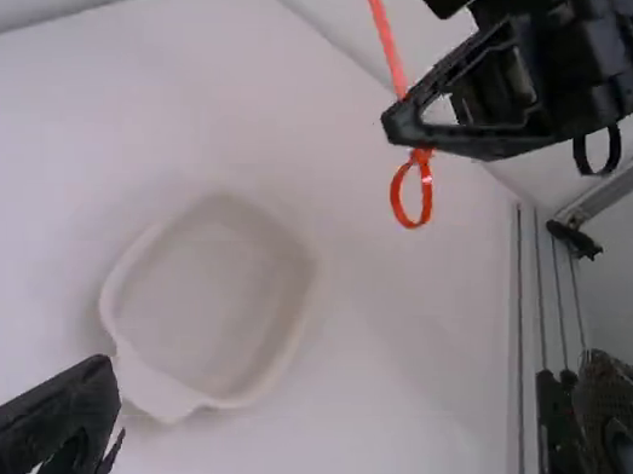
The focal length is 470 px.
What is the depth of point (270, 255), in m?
0.467
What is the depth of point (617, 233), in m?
0.933
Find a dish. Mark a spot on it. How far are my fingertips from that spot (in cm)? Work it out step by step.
Where the fingertips would meet: at (348, 377), depth ≈ 9.5 cm
Dish: at (111, 299), depth ≈ 32.0 cm
Ahead = object depth − fingertip depth = 32.0 − 9.5 = 22.5 cm
Right of the fingertips ≈ -16.0 cm
Down from the fingertips ≈ 2.9 cm
Straight-line distance = √(ahead² + right² + down²) = √(22.5² + (-16.0)² + 2.9²) = 27.8 cm
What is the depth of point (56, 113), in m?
0.438
